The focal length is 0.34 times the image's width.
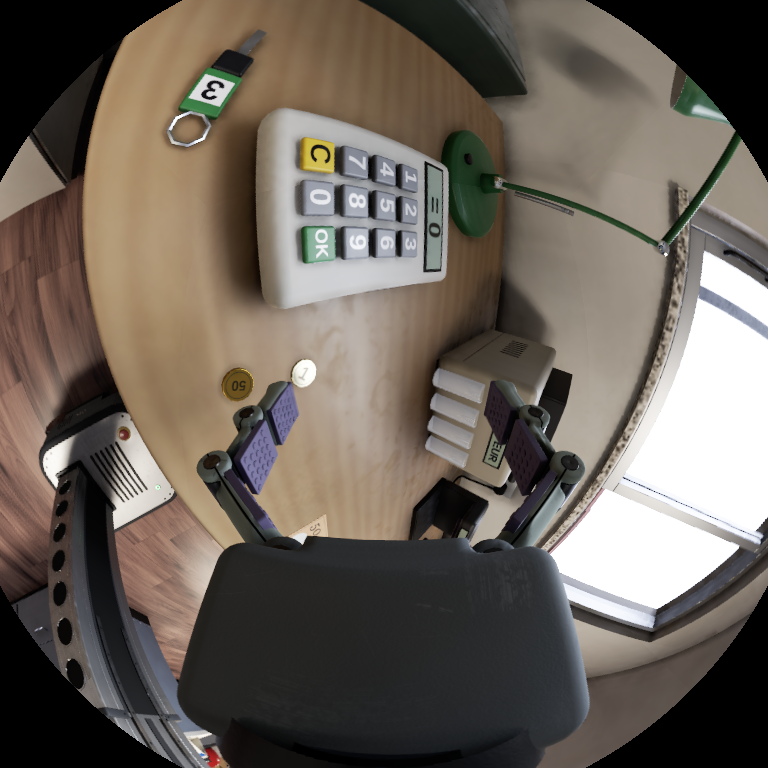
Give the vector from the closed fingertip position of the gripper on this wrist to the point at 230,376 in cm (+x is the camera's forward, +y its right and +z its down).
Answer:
(1.3, -10.5, -1.2)

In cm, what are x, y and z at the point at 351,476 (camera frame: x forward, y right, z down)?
(30.1, -3.9, 11.2)

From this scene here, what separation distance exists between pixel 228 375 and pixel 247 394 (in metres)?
0.021

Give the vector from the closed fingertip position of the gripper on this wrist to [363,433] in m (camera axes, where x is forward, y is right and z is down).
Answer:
(0.150, -0.027, 0.048)

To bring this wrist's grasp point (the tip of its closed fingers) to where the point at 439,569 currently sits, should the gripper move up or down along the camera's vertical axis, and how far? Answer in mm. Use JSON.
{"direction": "down", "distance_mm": 28}

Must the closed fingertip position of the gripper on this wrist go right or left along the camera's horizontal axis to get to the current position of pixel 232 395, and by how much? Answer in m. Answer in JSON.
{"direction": "left", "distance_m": 0.107}

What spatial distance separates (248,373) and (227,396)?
0.022 metres

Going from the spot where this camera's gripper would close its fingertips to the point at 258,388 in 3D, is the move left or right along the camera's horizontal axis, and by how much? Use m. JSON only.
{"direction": "left", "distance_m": 0.095}

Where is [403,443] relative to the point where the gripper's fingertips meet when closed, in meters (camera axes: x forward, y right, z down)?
(0.233, 0.025, 0.079)

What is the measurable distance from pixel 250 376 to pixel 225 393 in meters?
0.021

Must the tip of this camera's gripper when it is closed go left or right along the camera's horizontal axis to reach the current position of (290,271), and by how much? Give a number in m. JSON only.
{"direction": "left", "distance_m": 0.055}

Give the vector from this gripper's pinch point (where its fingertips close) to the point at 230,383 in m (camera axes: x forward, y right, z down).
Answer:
(0.014, -0.106, -0.008)

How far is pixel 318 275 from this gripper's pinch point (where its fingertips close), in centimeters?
8.4

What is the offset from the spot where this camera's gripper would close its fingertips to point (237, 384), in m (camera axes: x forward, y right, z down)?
(0.018, -0.103, -0.007)

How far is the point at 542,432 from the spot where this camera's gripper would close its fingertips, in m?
0.078

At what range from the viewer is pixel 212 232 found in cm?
11.2

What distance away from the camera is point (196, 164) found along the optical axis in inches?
3.26

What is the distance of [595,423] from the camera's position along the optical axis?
0.433m

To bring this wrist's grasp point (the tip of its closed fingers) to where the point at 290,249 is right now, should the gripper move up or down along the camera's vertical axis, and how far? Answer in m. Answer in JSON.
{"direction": "up", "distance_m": 0.081}

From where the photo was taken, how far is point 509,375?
29.7 centimetres
